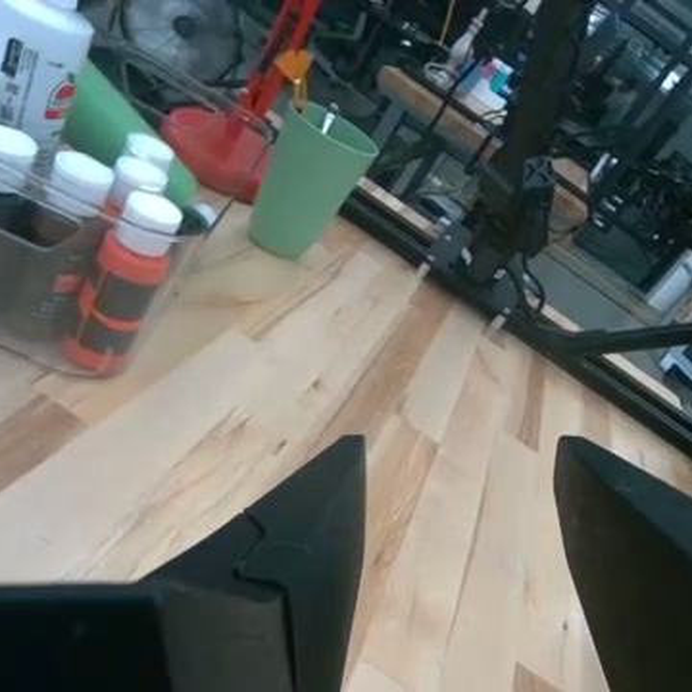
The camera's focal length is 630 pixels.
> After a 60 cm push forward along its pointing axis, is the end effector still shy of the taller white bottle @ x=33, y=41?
No.
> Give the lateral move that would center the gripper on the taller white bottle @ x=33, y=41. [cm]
Probably 20.6 cm left.
